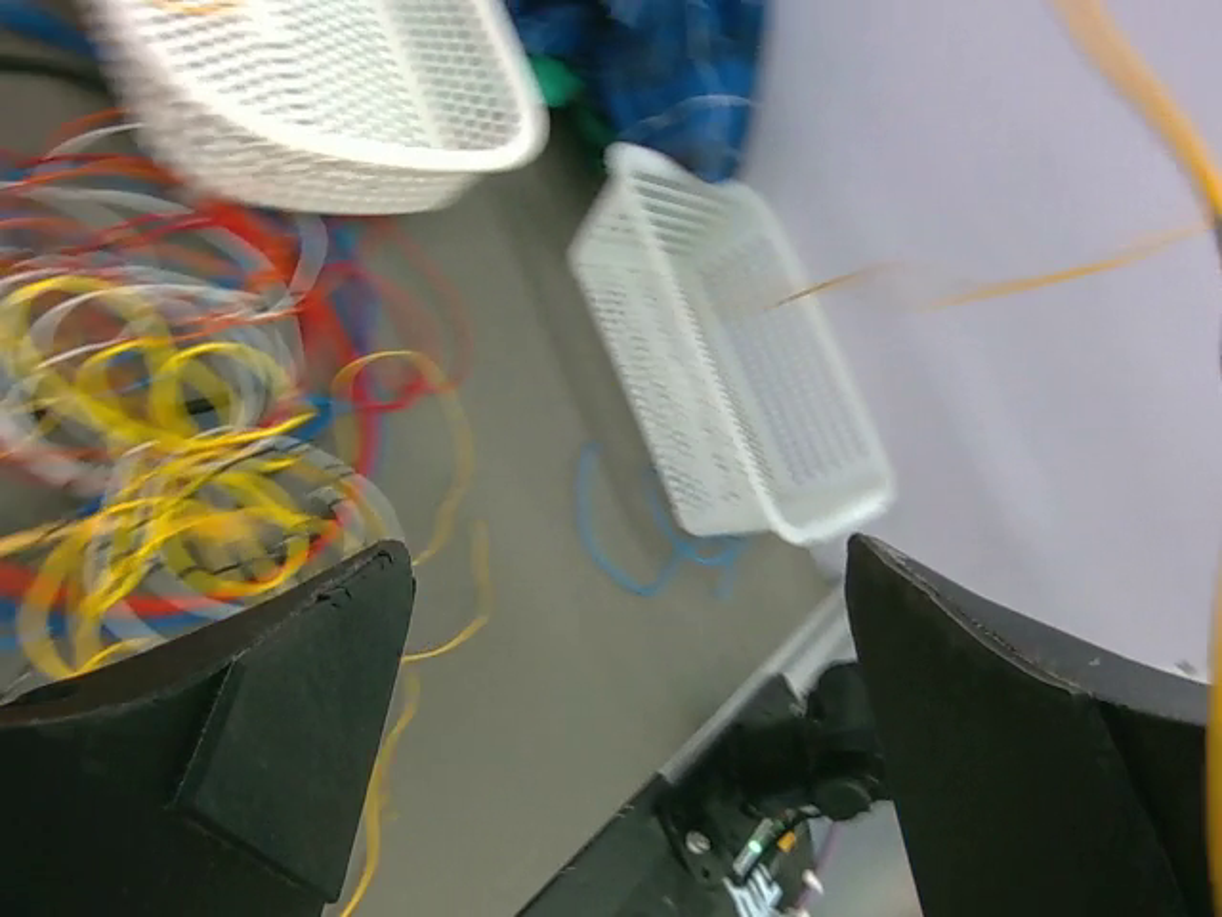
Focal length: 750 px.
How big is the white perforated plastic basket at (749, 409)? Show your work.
Physical size ≈ 35.0 cm
Opposite edges: (640, 148), (805, 543)
Size in the image = √((805 − 640)² + (543 − 148)²) = 428 px
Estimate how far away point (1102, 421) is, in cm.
63.1
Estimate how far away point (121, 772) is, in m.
0.065
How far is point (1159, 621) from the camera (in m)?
0.637
